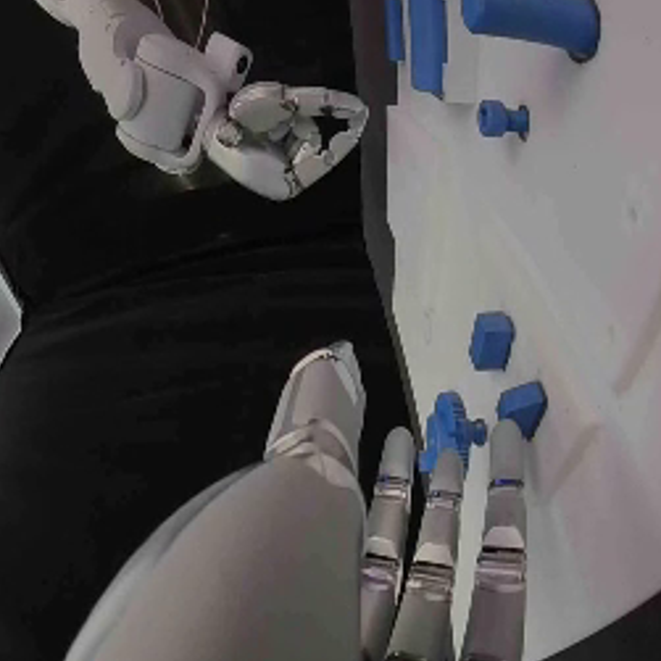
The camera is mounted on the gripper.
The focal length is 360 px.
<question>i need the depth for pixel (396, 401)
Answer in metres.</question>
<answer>0.820 m, roughly.</answer>
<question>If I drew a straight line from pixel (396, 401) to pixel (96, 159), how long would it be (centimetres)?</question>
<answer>Around 117.7 cm, point to point.</answer>
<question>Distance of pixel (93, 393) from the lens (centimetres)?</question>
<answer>Its depth is about 93.5 cm.</answer>
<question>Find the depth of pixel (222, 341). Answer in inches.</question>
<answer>39.8 in from the camera.</answer>
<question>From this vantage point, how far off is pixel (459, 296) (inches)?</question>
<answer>The camera is 9.6 in from pixel (459, 296).</answer>
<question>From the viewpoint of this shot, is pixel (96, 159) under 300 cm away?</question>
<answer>yes</answer>
